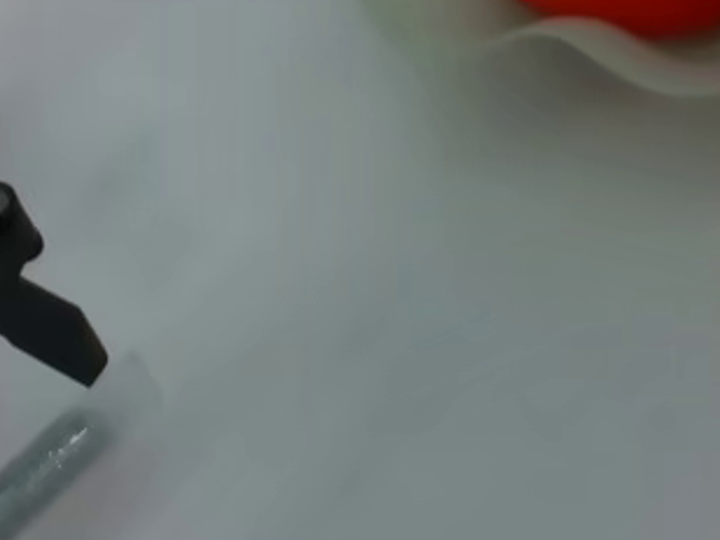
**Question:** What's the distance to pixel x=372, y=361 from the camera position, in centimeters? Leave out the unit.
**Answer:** 36.9

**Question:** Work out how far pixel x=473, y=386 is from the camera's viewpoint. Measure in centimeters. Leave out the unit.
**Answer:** 35.5

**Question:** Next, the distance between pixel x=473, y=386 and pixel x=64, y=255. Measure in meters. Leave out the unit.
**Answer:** 0.136

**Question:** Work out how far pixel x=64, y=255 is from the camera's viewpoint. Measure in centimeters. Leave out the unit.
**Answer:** 41.9

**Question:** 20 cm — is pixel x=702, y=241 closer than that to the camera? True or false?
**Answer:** false

